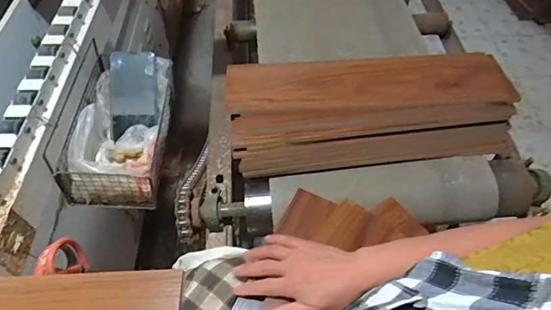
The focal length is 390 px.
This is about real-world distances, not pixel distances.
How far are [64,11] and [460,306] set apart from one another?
2.293ft

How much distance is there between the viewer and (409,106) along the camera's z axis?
26.51 inches

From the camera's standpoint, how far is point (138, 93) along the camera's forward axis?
0.707m

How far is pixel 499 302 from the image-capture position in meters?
0.261

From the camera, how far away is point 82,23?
673 mm

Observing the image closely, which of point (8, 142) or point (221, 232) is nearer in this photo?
point (8, 142)

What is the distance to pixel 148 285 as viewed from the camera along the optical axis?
360 millimetres

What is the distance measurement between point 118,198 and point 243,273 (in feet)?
0.775

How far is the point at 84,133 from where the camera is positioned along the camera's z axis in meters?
0.610

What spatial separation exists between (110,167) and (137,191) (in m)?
0.053

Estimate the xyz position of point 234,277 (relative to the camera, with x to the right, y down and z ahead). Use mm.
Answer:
(-57, 169, 546)

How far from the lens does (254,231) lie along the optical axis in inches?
28.19

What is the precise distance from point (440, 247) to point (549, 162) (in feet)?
5.562

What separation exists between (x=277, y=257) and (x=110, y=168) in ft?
0.930

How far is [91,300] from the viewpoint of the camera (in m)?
0.355

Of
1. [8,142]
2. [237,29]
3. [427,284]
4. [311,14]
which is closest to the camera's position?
[427,284]

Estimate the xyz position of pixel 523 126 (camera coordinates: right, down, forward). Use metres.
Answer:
(1.192, -0.138, 1.897)

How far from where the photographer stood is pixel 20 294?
1.176 feet

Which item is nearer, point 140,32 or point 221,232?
point 221,232

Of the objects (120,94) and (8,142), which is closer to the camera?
(8,142)

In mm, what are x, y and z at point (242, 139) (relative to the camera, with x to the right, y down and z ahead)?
(-55, -26, 664)

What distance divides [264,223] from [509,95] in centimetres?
48.1

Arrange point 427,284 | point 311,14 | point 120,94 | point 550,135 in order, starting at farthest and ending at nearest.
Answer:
point 550,135 → point 311,14 → point 120,94 → point 427,284
